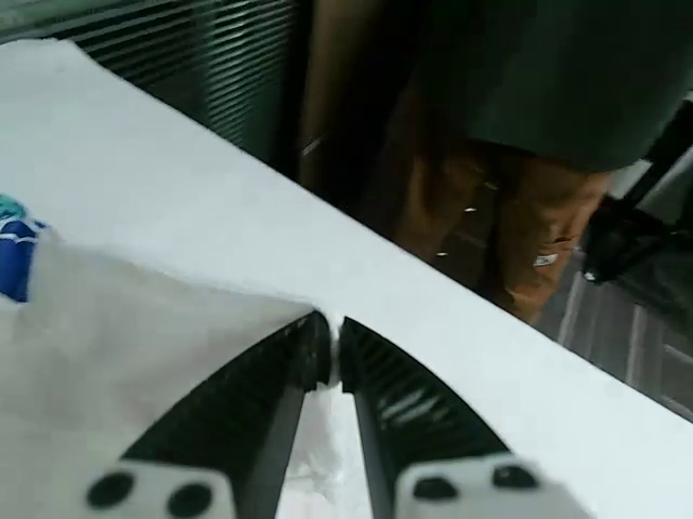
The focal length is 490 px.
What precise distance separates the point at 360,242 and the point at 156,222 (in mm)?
232

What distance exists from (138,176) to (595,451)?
0.57 metres

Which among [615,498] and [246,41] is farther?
[246,41]

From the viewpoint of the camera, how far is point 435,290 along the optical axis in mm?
576

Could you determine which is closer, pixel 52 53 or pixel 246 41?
pixel 52 53

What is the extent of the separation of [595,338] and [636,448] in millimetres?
1308

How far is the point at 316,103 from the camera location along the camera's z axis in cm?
169.5

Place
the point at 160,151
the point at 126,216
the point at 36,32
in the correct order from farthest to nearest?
the point at 36,32 > the point at 160,151 > the point at 126,216

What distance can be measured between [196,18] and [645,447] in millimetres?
1144

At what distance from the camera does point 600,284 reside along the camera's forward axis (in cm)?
190.4

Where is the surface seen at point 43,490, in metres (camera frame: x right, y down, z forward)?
(-0.214, 0.157, 0.331)

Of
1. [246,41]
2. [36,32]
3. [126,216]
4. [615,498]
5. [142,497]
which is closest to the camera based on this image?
[142,497]

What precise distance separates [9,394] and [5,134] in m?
0.35

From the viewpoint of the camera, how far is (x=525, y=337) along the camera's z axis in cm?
56.1

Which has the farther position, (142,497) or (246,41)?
(246,41)

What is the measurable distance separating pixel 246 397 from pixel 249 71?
4.614ft

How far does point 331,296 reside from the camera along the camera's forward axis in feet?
1.73

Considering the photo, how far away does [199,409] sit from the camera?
3.77 inches

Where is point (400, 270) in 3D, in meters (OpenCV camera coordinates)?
(0.051, 0.013, 0.582)

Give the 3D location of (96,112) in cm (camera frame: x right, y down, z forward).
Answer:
(-33.3, -18.8, 62.5)

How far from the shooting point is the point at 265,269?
20.81 inches

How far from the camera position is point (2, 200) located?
1.599 ft

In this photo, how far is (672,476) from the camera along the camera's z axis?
0.49 m
